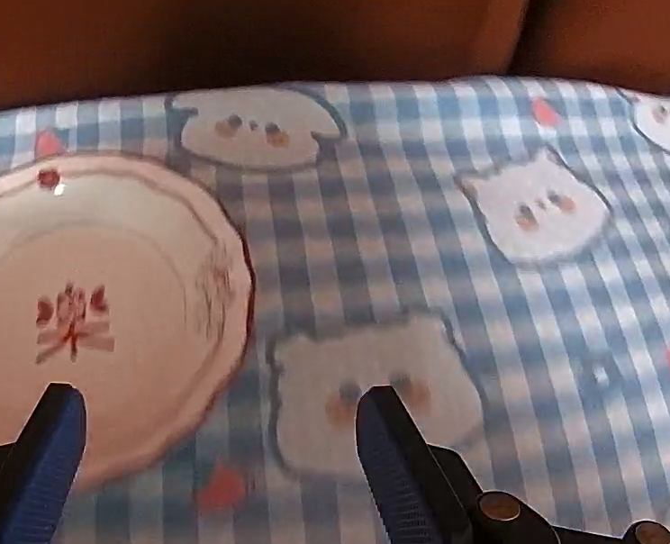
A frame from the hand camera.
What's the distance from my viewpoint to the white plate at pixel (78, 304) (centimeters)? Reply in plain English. Around 24.9 centimeters.
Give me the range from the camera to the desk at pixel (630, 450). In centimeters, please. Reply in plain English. I'd say 25.0 centimeters.
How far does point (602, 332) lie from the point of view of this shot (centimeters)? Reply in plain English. 28.6 centimeters, roughly.
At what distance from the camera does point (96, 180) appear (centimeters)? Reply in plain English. It's 26.6 centimeters away.
